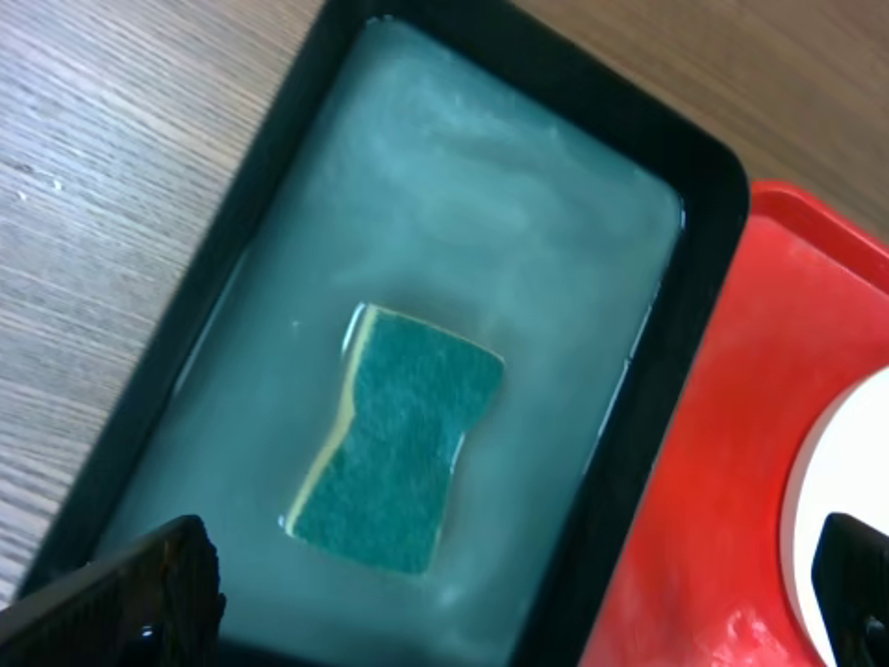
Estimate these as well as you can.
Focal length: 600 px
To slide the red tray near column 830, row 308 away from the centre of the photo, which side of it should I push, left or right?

left

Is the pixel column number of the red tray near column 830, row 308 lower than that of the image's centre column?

no

